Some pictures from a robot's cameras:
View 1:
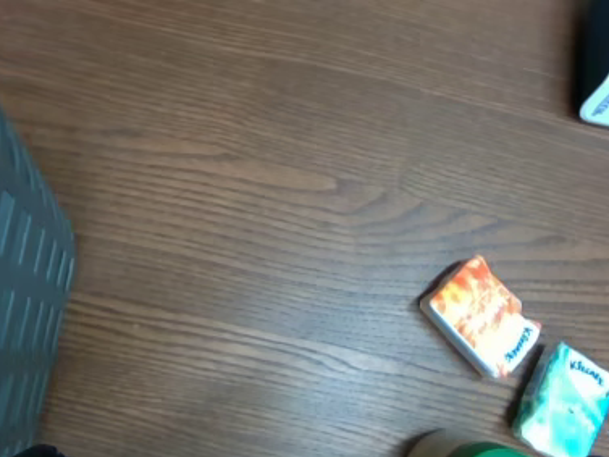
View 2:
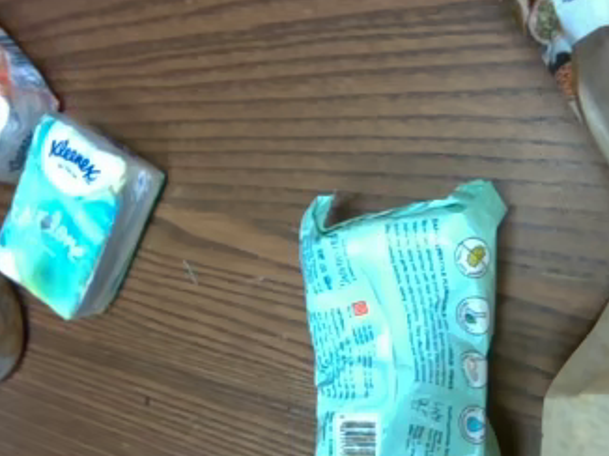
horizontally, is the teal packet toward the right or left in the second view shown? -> right
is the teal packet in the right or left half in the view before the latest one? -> right
